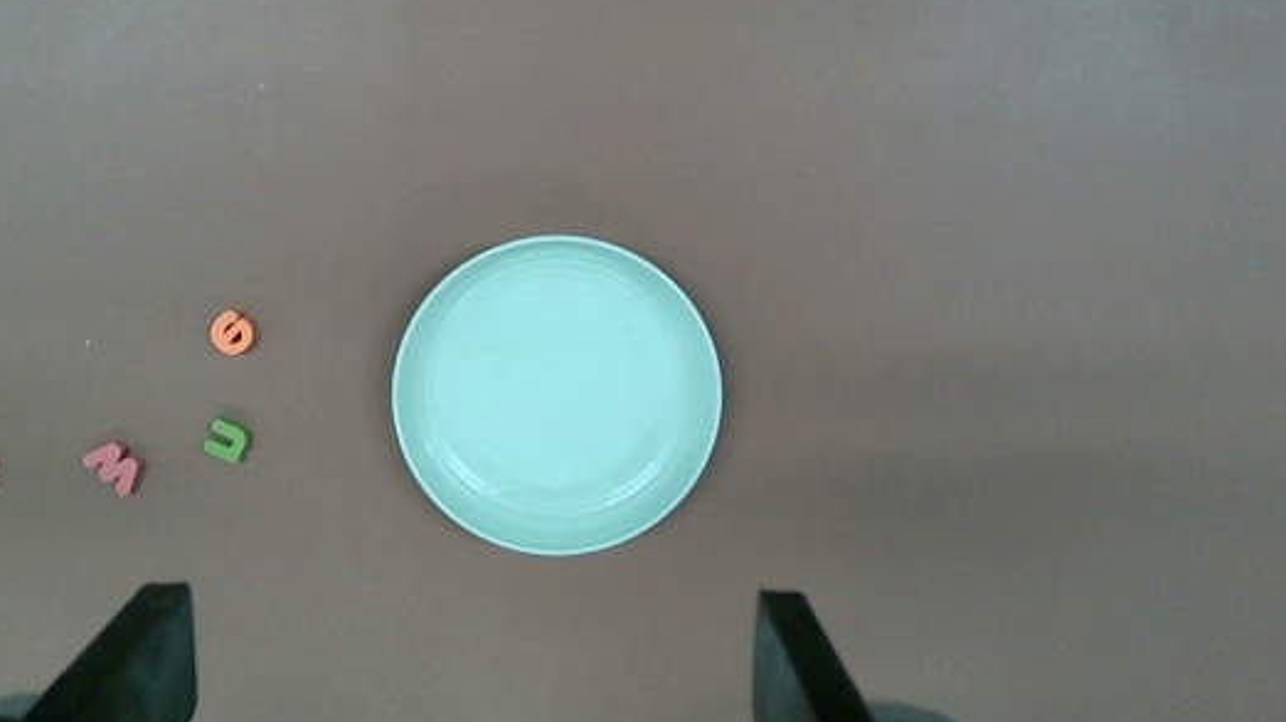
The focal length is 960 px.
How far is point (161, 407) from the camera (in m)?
0.60
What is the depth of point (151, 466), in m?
0.61
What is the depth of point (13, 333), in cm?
60.0
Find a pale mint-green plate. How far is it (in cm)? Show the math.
Pixel: (558, 365)
Opposite edges: (392, 395), (720, 395)
Size in pixels = 720 - 392 = 328 px
Actual size ~ 19.9 cm
Depth = focal length * actual size / size in pixels = 960 * 19.9 / 328 = 58.2 cm
